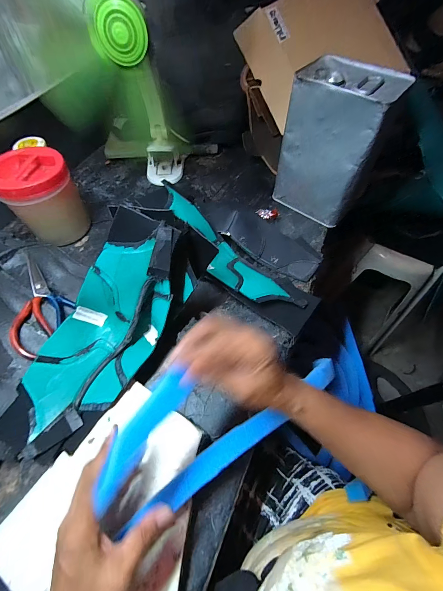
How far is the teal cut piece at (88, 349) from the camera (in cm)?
37.2
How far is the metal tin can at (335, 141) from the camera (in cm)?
49.9
